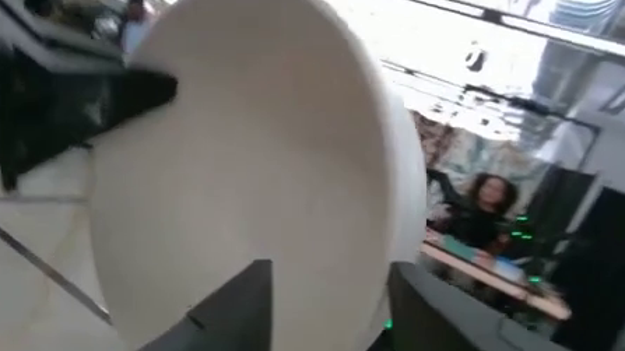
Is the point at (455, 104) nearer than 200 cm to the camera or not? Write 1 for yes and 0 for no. 0
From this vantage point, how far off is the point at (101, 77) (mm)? Around 211 mm.
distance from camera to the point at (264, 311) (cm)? 9 cm.
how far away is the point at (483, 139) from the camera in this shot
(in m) It's roughly 3.54 m from the lens.
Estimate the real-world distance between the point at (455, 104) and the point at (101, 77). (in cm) Somewhere around 369 cm.
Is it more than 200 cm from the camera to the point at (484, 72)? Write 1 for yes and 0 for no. 1
